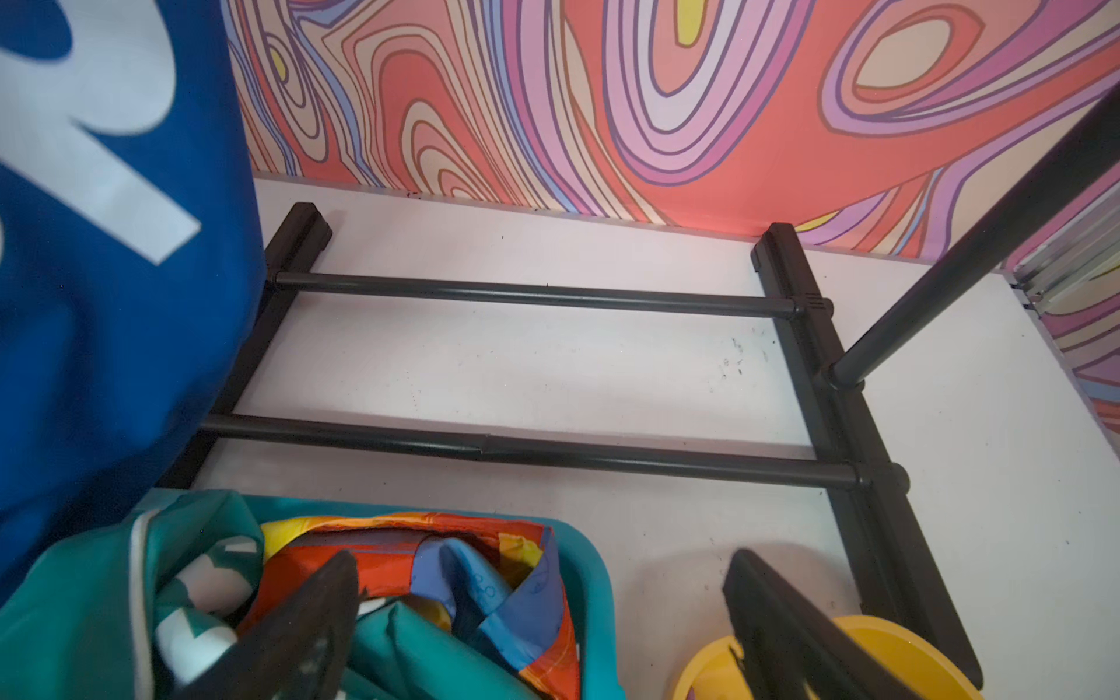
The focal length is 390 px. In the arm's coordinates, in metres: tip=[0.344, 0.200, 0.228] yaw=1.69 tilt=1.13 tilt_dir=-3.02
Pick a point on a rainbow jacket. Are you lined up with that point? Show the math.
Rainbow jacket: pixel (496, 582)
Spot straight below the gripper: (543, 619)
Error right in the picture ≈ -0.021 m
Error up in the picture ≈ 0.015 m
Picture right, in the arm's axes = (cos(yaw), sin(yaw)) = (cos(1.69), sin(1.69)) = (-0.119, 0.993)
Picture up, in the arm's axes = (-sin(yaw), cos(yaw)) = (-0.993, -0.119)
Move = error right × picture right + error up × picture up = -0.021 × (-0.119, 0.993) + 0.015 × (-0.993, -0.119) = (-0.012, -0.023) m
New position = tip + move = (0.344, 0.200) + (-0.012, -0.023) = (0.332, 0.177) m
Length of the move = √((-0.012)² + (-0.023)²) = 0.026 m
Lined up (within 0.02 m)? 0.026 ≥ 0.02, so no
